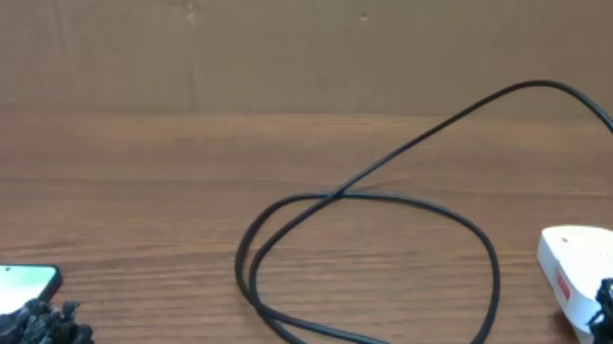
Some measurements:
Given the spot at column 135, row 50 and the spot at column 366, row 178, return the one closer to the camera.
The spot at column 366, row 178 is the nearer one.
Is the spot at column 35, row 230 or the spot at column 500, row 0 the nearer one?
The spot at column 35, row 230 is the nearer one.
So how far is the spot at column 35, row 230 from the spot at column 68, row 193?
Roughly 5.4 centimetres in a straight line.
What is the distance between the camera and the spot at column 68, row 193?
That's 48.9 centimetres.
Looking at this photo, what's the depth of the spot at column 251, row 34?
The depth is 59.8 centimetres.
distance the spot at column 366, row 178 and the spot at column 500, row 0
It comes to 24.9 centimetres.
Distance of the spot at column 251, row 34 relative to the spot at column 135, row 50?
I get 13.7 centimetres.
